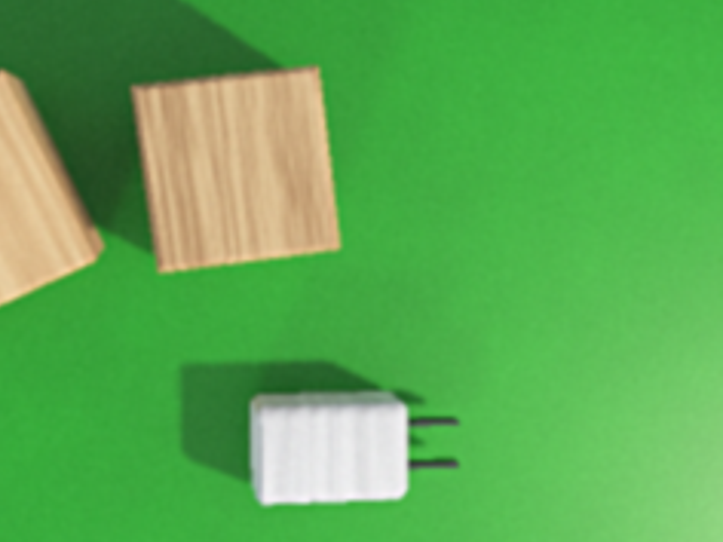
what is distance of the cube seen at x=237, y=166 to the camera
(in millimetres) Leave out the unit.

318

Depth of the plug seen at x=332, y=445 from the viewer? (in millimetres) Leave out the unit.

355

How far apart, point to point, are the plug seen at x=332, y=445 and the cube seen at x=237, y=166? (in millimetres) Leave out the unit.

87

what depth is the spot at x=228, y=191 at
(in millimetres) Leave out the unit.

319

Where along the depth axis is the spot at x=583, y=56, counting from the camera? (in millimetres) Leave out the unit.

378

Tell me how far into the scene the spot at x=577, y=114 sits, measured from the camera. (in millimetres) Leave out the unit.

380

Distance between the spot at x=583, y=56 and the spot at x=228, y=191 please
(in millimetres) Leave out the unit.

124

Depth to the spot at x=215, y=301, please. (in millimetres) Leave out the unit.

367

